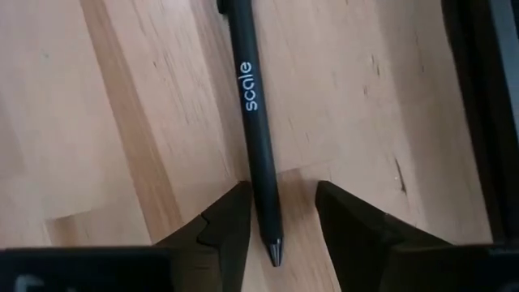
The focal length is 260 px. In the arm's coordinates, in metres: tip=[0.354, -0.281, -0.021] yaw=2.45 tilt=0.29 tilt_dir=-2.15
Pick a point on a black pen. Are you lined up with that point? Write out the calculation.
Black pen: at (255, 133)
Spot straight below the gripper: (289, 190)
Gap right in the picture ≈ -0.013 m
Gap up in the picture ≈ 0.024 m
Picture right, in the arm's axes = (cos(yaw), sin(yaw)) = (cos(2.45), sin(2.45)) = (-0.770, 0.638)
Picture up, in the arm's axes = (-sin(yaw), cos(yaw)) = (-0.638, -0.770)
Move = gap right × picture right + gap up × picture up = -0.013 × (-0.770, 0.638) + 0.024 × (-0.638, -0.770) = (-0.005, -0.027) m
Goal = tip + move = (0.354, -0.281) + (-0.005, -0.027) = (0.349, -0.308) m
Length of the move = √((-0.005)² + (-0.027)²) = 0.027 m
Lined up (within 0.02 m)? 0.027 ≥ 0.02, so no
